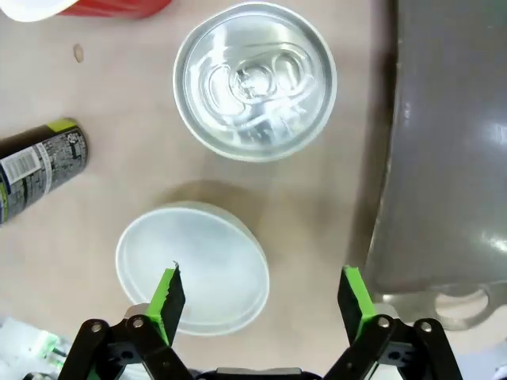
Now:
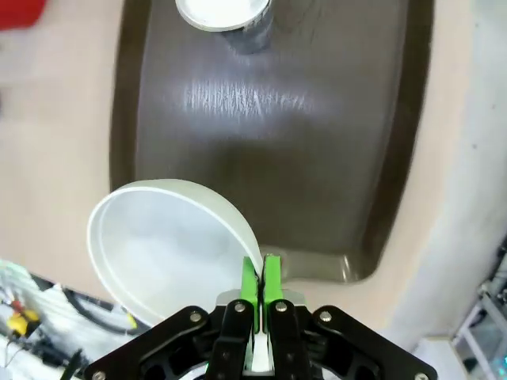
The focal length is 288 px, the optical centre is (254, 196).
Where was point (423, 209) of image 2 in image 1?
out of view
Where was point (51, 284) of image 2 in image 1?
hidden
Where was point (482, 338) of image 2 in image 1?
out of view
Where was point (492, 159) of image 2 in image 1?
out of view
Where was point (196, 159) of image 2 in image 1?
[447, 216]
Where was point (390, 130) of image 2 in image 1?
out of view
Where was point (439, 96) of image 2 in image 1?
out of view
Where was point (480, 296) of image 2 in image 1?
out of view
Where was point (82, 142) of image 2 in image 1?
[296, 207]
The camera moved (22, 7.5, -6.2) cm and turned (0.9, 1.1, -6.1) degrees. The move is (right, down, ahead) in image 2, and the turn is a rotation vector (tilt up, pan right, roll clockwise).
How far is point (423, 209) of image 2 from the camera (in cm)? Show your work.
In image 1: out of view, so can't triangulate
Depth ≈ 27.8 cm
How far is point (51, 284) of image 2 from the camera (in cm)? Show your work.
In image 1: hidden, so can't triangulate
Depth ≈ 55.4 cm
